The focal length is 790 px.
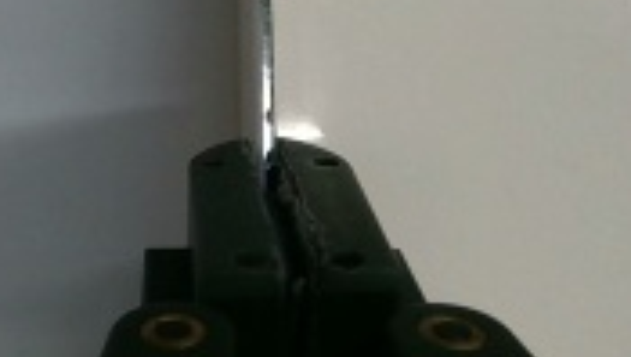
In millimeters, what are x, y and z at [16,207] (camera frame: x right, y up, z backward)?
(-51, -5, -127)

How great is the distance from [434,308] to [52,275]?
0.074m

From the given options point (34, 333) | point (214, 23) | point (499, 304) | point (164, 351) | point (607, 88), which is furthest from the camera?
point (607, 88)

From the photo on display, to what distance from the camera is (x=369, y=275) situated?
0.081 meters

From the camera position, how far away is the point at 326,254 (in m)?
0.084

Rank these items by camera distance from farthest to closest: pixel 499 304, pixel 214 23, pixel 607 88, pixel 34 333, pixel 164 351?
pixel 607 88, pixel 499 304, pixel 214 23, pixel 34 333, pixel 164 351

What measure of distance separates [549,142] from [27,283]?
14.5cm

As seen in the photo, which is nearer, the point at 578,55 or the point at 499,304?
the point at 499,304

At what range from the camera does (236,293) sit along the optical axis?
78mm

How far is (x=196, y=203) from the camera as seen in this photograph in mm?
94

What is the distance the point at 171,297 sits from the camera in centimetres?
8.6

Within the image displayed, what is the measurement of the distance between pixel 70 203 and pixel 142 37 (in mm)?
38

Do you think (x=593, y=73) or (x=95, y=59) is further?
(x=593, y=73)

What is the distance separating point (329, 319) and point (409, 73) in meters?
0.127

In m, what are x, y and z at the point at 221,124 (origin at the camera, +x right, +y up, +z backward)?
(-0.019, 0.011, -0.159)

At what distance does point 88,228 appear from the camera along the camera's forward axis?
134 mm

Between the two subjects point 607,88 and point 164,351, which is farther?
point 607,88

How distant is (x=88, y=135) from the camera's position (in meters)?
0.139

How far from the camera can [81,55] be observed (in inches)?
5.59

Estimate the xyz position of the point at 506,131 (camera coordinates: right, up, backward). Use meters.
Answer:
(0.048, 0.012, -0.210)

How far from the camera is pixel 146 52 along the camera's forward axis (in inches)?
5.98

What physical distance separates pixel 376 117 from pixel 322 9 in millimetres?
29
